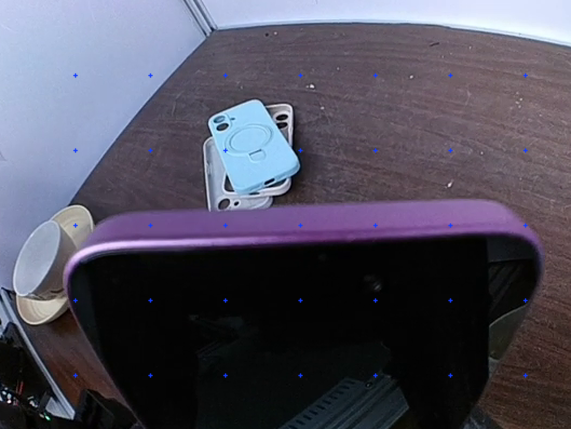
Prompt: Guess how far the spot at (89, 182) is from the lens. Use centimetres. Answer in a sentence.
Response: From the viewpoint of this photo, the spot at (89, 182) is 60.2 centimeters away.

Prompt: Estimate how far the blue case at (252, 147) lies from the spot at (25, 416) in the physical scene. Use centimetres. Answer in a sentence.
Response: The estimated distance from the blue case at (252, 147) to the spot at (25, 416) is 34.0 centimeters.

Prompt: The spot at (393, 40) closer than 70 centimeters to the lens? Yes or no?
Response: Yes.

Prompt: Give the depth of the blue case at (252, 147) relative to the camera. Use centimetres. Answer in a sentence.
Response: The camera is separated from the blue case at (252, 147) by 40.7 centimeters.

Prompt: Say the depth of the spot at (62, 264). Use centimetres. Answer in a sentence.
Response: The spot at (62, 264) has a depth from the camera of 41.6 centimeters.

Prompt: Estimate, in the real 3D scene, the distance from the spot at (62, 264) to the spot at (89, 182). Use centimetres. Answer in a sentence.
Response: The Euclidean distance from the spot at (62, 264) to the spot at (89, 182) measures 23.2 centimeters.

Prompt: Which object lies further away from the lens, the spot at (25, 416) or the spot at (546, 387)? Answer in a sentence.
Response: From the camera's viewpoint, the farther of the spot at (25, 416) and the spot at (546, 387) is the spot at (546, 387).

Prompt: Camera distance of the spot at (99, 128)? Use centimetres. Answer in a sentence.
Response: From the lens, the spot at (99, 128) is about 66.8 centimeters away.

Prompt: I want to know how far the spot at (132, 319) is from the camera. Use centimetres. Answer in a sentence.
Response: From the lens, the spot at (132, 319) is about 4.6 centimeters away.

